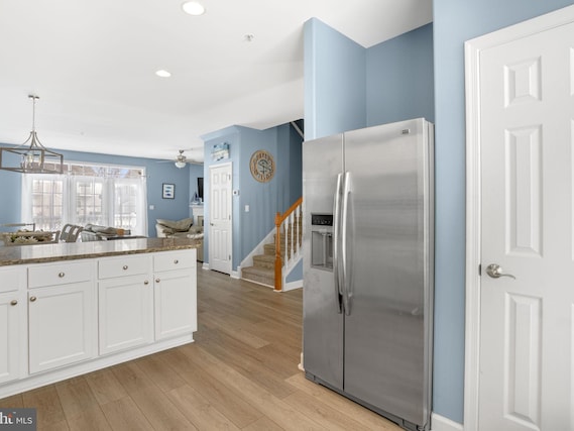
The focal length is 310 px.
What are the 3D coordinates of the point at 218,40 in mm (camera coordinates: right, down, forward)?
(-611, -1553, 2796)

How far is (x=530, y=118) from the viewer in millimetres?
1485

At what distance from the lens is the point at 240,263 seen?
19.0 ft

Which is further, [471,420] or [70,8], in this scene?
[70,8]

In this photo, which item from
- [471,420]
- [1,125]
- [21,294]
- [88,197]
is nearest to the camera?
[471,420]

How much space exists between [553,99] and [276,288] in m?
4.01

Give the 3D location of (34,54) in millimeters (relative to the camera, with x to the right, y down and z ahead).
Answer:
(-2426, -1552, 3035)

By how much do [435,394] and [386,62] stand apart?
8.52 feet

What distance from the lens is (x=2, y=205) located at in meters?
7.05

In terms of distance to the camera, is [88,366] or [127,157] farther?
[127,157]

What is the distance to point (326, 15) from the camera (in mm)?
2429

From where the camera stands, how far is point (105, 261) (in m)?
2.45

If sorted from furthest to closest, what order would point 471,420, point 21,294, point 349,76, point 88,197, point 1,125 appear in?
point 88,197 > point 1,125 > point 349,76 > point 21,294 > point 471,420

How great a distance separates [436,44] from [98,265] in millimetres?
2739

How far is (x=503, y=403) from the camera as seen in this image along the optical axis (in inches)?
61.1

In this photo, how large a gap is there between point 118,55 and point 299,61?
5.80 ft

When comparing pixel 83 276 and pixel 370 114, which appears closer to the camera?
pixel 83 276

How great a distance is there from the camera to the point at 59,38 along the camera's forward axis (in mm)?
2759

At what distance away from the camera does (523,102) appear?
150cm

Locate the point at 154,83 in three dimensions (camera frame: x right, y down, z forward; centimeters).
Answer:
(-158, -158, 376)

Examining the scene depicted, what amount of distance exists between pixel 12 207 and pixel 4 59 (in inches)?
215

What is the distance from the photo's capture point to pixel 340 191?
2036 mm

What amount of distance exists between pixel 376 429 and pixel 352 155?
1.63 m
